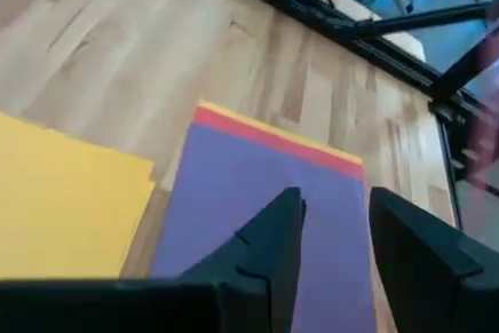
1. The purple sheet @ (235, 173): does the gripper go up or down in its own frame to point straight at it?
Down.
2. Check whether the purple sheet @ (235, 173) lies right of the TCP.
No.
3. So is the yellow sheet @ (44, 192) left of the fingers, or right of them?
Left.
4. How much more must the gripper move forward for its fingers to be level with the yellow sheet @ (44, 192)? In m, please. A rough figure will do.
0.16 m.
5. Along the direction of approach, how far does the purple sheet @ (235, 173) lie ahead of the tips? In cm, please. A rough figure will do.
26 cm.
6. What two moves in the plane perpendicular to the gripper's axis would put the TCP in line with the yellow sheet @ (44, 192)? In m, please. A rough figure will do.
0.22 m to the left, 0.08 m down.
